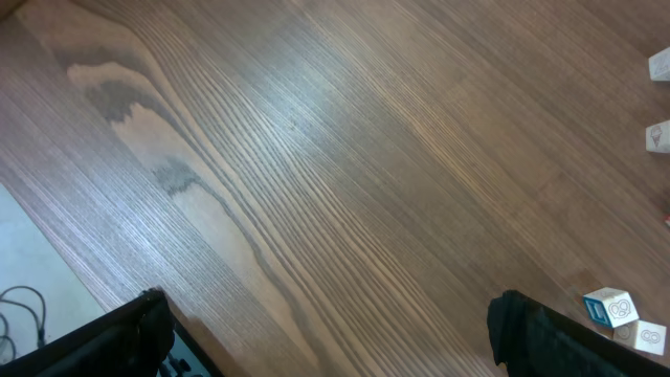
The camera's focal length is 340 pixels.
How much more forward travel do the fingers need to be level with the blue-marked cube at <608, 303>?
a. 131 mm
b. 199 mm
b
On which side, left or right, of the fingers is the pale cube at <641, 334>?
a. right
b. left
a
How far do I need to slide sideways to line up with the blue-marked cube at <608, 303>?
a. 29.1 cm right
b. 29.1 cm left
a
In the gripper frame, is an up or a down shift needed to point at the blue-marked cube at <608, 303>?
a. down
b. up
a
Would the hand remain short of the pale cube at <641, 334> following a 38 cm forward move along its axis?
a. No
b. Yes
a
